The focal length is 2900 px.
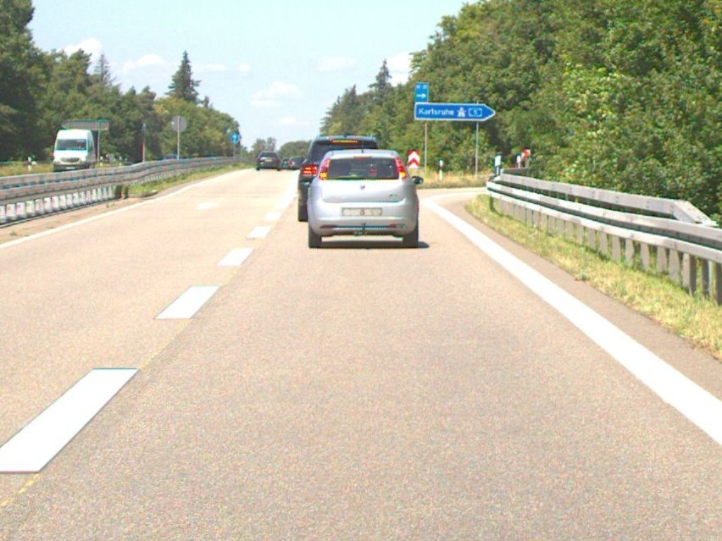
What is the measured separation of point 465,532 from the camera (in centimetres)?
1194

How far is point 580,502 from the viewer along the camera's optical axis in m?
13.0

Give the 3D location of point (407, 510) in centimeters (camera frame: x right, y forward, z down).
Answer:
(20, 1273, 104)

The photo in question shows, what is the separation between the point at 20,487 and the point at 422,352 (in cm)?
976

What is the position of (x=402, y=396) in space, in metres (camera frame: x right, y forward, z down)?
(0.27, 18.73, 0.81)

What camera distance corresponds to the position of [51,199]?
6374 cm

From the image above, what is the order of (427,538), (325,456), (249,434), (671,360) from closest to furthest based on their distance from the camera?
(427,538)
(325,456)
(249,434)
(671,360)

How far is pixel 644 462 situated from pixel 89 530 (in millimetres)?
3648

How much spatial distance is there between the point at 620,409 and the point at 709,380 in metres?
2.54

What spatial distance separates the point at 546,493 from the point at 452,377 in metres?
7.22

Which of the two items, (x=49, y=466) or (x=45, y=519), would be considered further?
(x=49, y=466)

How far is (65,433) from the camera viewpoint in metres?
16.1

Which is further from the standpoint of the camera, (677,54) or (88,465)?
(677,54)

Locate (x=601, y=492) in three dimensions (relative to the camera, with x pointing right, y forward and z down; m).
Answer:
(1.10, 13.31, 1.01)

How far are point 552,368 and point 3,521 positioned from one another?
381 inches

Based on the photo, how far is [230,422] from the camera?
16.9 metres

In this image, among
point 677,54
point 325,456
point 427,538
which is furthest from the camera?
point 677,54

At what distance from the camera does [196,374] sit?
2067cm

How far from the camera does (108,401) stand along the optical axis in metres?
18.5

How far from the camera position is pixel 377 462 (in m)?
14.6

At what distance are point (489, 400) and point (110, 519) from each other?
631 cm

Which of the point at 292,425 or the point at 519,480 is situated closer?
the point at 519,480

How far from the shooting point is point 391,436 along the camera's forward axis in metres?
16.1
